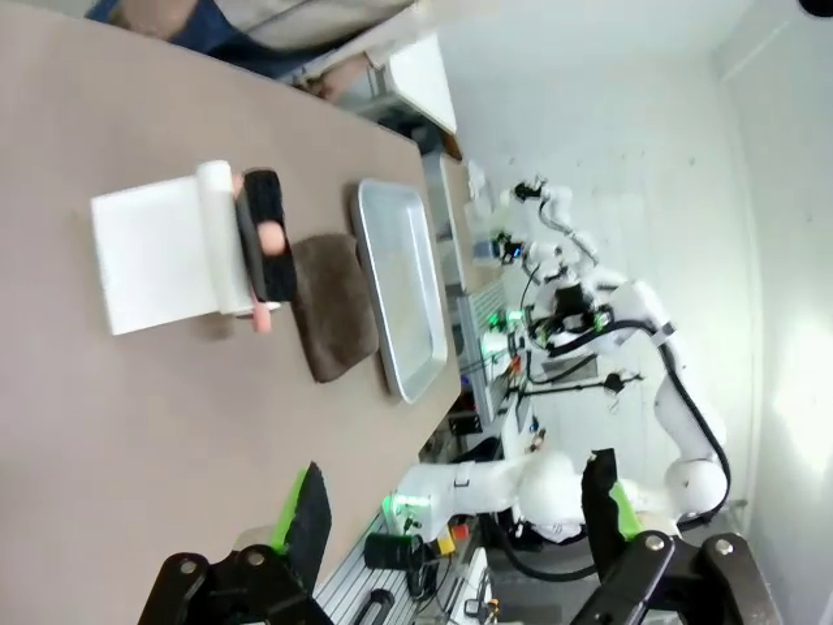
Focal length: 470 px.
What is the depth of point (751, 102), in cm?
244.2
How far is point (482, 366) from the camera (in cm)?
206.4
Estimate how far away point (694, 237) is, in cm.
315.3
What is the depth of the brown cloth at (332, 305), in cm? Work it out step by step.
Real size: about 17.1 cm
Endpoints: (313, 236), (350, 368)
Size in the image = sqrt((350 - 313)^2 + (368 - 236)^2) = 137 px
Depth = focal length * real size / size in the image = 470 * 17.1 / 137 = 58.7 cm
